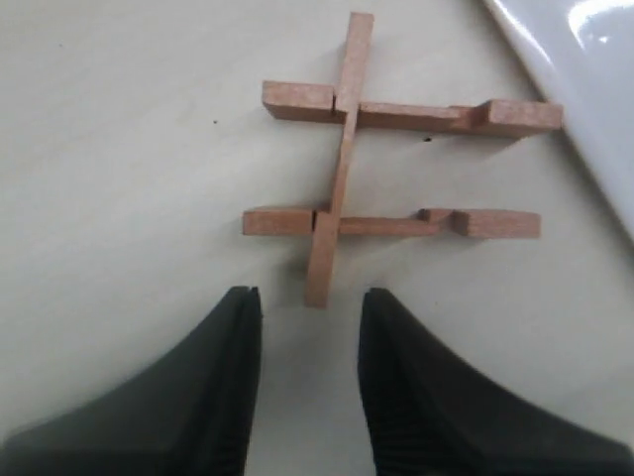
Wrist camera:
how much behind point (526, 447) is point (475, 313)
[centimetres]
Answer: About 9.3 centimetres
What is the depth value of point (503, 225), in centimetres?
Answer: About 12.4 centimetres
Work out how far the wooden lattice puzzle @ (342, 169) is from the camera's viewpoint. [centimetres]
Answer: About 12.5 centimetres
What distance is point (296, 241) from the camera at, in centimetres?
Answer: About 14.8 centimetres
Could you work out the distance between point (526, 447) and point (137, 184), in centimetres?
Answer: About 12.8 centimetres
How far would I have to move to get from point (503, 225) to point (384, 370) in a straight line, in centimetres?
Answer: About 5.4 centimetres
How far back from the lens is point (137, 184), in centimetres?
Answer: About 15.0 centimetres
If I'm looking through this camera, how far away is point (384, 370), in centimetres?
Answer: About 9.2 centimetres
